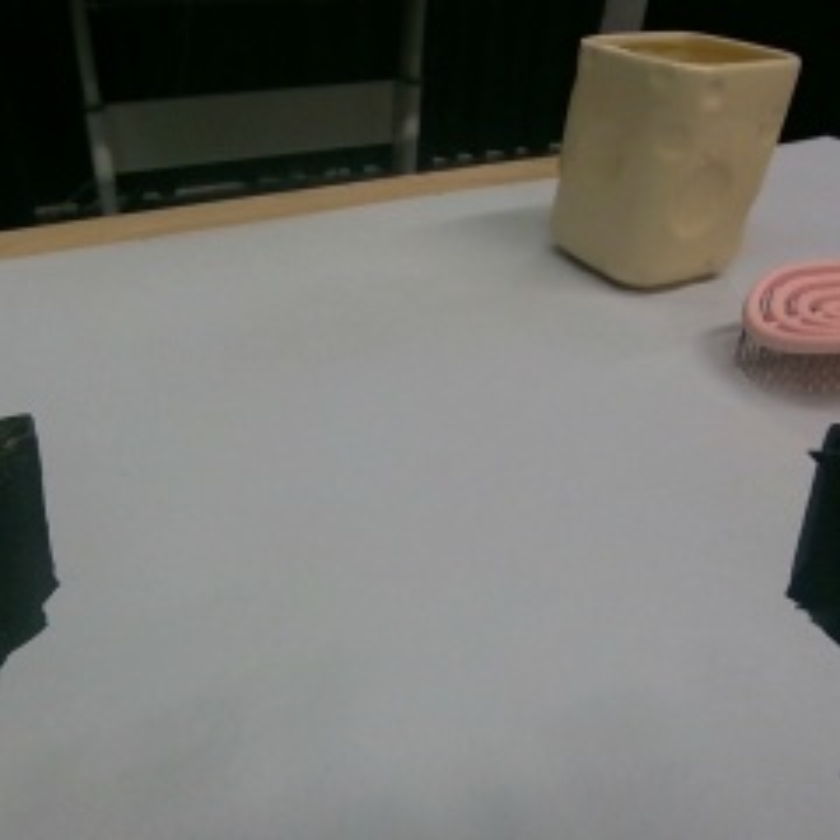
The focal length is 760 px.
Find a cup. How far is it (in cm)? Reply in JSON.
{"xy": [680, 96], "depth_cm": 33.8}
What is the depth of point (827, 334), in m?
0.309
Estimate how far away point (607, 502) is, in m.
0.263
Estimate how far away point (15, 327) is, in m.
0.353
